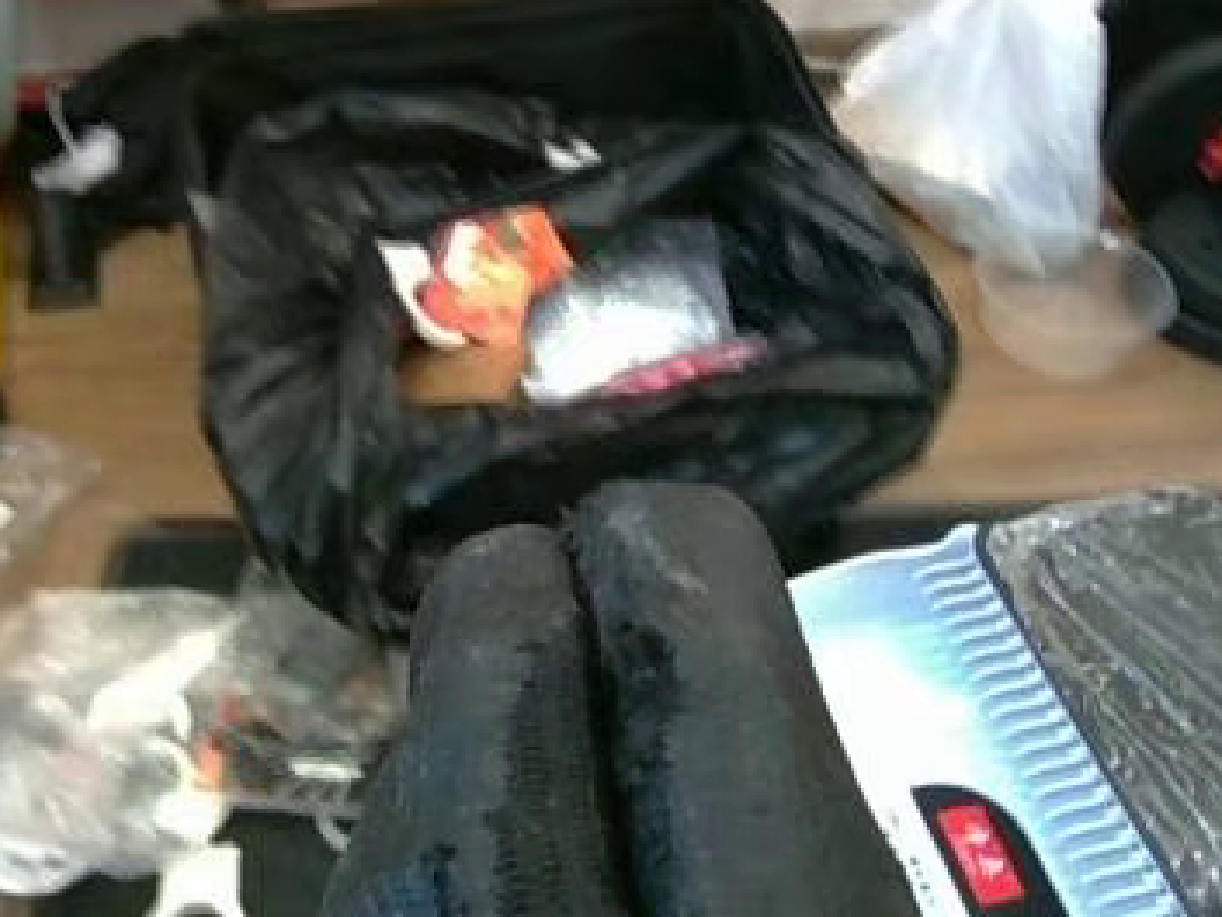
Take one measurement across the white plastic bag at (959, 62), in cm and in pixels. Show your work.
Physical size ≈ 21.2 cm
Endpoints: (864, 52), (1102, 79)
Size in pixels = √((1102 - 864)² + (79 - 52)²) = 240 px
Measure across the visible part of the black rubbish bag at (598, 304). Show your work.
Physical size ≈ 48.1 cm
Endpoints: (203, 401), (898, 232)
Size in pixels = √((898 - 203)² + (401 - 232)²) = 715 px
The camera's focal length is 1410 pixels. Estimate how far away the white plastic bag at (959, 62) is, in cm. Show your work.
Depth = focal length × physical size / size in pixels = 1410 × 21.2 / 240 = 124.5 cm
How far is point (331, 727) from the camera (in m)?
0.89
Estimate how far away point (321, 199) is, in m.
1.04
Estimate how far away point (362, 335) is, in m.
0.88
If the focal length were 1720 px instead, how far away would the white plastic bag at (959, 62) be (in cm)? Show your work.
Depth = focal length × physical size / size in pixels = 1720 × 21.2 / 240 = 151.9 cm
